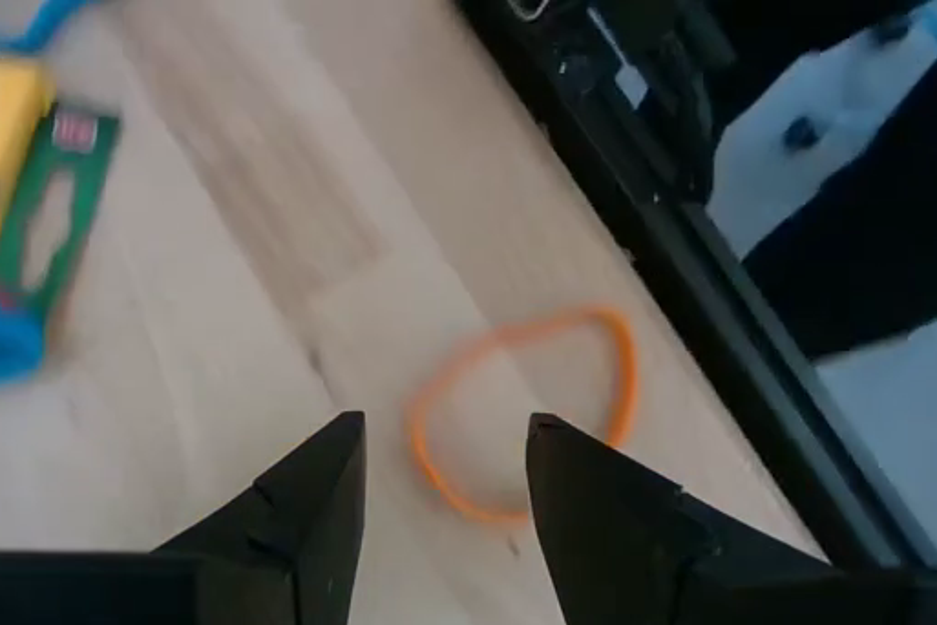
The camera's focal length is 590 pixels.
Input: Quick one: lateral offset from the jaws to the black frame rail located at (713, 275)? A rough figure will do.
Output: 0.09 metres to the right
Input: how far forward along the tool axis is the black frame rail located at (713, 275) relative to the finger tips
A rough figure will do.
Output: 0.07 metres
